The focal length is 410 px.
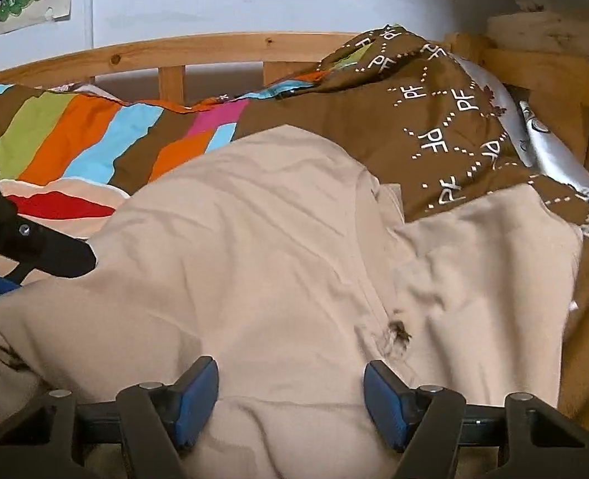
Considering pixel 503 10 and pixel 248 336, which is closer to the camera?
pixel 248 336

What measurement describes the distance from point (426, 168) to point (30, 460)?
15.33 inches

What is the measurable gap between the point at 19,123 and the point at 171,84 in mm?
279

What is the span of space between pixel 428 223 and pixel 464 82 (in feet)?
0.994

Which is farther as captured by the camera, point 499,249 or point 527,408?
point 499,249

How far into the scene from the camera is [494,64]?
1.857 ft

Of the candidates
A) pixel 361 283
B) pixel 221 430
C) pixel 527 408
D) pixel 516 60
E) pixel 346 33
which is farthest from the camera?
pixel 346 33

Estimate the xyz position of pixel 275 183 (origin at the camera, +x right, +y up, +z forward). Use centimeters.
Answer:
(-1.2, 3.4, 25.2)

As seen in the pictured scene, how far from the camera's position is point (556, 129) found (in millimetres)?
405

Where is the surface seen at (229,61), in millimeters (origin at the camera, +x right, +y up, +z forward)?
(-111, 310, 672)

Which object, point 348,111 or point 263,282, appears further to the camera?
point 348,111

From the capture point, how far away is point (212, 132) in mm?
543

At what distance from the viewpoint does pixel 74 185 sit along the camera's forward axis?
18.87 inches

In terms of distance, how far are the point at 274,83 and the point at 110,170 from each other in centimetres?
30.6

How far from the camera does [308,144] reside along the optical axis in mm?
302

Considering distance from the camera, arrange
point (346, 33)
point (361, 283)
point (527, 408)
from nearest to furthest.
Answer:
point (527, 408) → point (361, 283) → point (346, 33)

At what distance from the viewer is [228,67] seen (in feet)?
2.254

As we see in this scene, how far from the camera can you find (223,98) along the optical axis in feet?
2.283

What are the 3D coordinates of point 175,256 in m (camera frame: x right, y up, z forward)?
(-0.051, -0.007, 0.172)

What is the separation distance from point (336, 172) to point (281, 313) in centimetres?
13.0

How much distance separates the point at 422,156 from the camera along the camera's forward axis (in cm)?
40.3

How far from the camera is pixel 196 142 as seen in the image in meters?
0.521

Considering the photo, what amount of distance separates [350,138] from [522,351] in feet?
1.205
